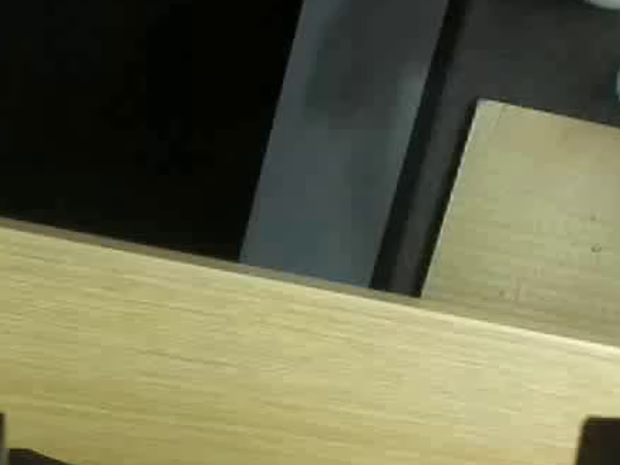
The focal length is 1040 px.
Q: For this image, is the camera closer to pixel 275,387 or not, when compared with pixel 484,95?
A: yep
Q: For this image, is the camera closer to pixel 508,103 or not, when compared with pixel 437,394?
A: nope
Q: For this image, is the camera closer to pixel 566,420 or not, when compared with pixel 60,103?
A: yep
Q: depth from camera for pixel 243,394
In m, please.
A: 0.472 m
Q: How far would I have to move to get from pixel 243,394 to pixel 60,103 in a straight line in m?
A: 0.816 m
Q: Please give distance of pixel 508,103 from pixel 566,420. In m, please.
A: 0.260 m
